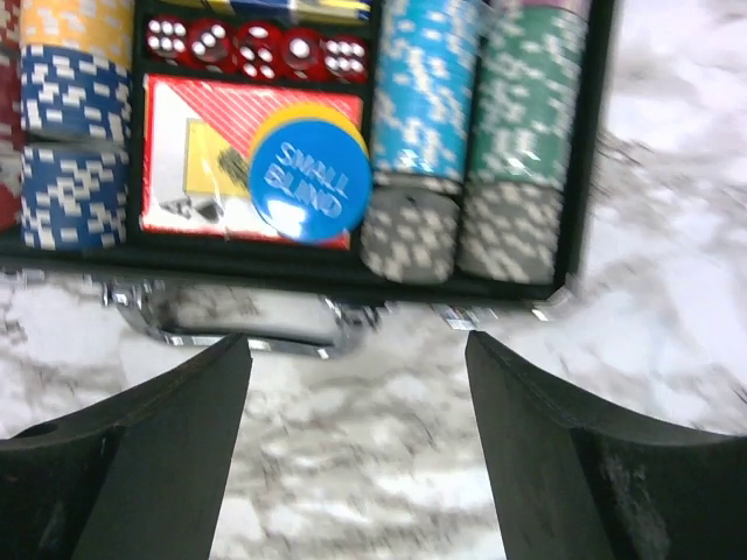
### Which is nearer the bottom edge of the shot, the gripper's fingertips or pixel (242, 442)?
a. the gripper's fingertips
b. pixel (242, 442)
b

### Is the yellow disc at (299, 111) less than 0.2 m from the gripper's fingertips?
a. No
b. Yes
b

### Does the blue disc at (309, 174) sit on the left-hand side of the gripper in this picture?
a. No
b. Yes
b

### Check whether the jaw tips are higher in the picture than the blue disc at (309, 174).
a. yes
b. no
b

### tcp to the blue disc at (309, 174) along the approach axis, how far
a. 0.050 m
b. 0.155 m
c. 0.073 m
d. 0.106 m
c

